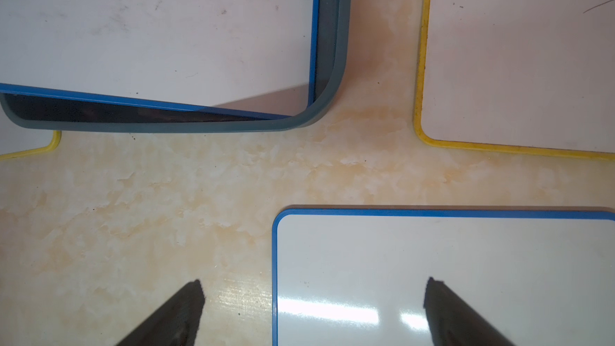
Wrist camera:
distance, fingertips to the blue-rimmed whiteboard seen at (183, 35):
11 in
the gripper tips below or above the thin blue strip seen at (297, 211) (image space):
below
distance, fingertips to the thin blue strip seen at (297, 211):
6 in
